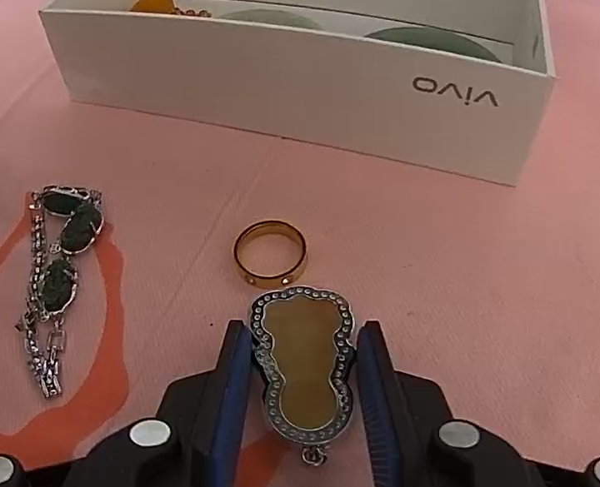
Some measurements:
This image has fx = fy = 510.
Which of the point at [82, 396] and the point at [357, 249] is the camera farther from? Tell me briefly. I'd go with the point at [357, 249].
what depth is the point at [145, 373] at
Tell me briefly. 13.0 centimeters.
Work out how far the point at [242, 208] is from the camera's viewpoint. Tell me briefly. Close to 16.2 centimeters.
